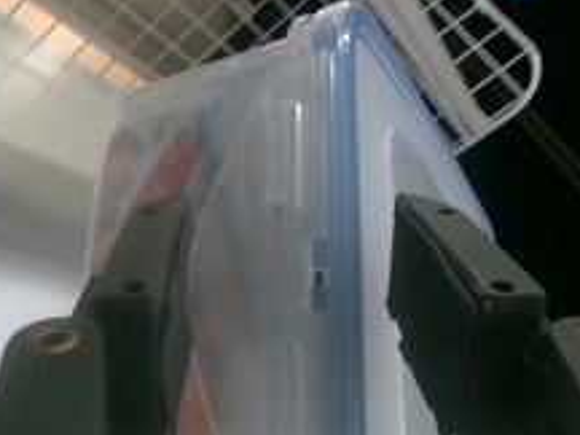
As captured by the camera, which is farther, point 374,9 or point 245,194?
point 374,9

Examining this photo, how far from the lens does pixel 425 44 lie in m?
0.286

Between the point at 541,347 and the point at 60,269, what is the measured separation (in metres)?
0.239

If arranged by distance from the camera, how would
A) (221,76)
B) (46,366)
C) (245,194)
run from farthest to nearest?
(221,76) > (245,194) > (46,366)

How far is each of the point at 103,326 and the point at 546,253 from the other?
1290 mm

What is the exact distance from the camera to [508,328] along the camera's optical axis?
76 mm

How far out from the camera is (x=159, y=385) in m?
0.076

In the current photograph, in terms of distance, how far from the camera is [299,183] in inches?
4.37

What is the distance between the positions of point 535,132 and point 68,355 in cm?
137.5

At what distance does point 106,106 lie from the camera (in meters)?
0.385

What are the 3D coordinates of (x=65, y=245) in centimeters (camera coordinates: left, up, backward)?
(11.2, -1.4, -28.3)

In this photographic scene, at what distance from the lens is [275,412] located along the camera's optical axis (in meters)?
0.097

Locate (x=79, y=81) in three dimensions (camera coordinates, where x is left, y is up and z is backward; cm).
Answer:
(14.0, 9.0, -37.3)

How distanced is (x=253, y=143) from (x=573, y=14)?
1.464 meters

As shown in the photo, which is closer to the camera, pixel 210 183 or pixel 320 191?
pixel 320 191

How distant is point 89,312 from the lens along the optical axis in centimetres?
7.4

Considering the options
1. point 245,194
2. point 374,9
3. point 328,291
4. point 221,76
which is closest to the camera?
point 328,291

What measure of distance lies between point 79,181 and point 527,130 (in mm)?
1206

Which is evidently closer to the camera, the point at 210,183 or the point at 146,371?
the point at 146,371

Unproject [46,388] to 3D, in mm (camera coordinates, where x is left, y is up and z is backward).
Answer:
(26, -18, -60)

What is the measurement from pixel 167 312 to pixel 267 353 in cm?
2.7

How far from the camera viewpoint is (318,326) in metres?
0.097

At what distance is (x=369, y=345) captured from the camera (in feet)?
0.324
